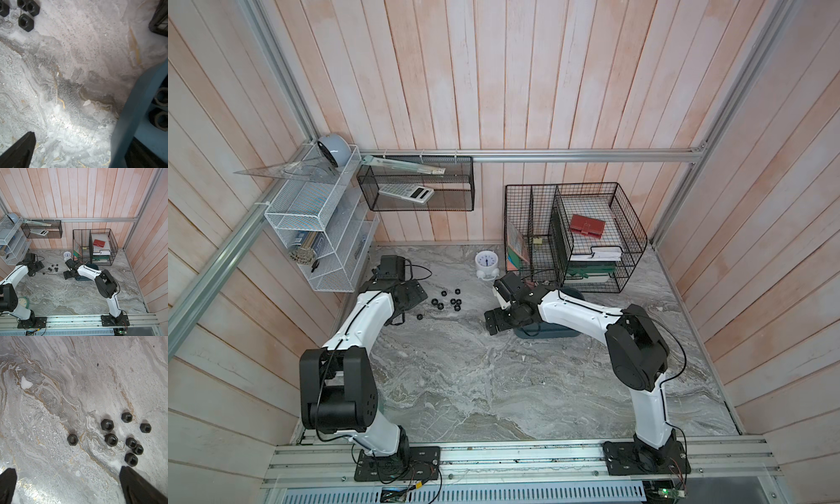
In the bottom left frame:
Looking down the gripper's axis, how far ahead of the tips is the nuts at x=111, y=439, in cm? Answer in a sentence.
The forward offset of the nuts at x=111, y=439 from the gripper's fingertips along the tool axis is 10.3 centimeters.

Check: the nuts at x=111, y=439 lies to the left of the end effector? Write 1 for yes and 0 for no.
0

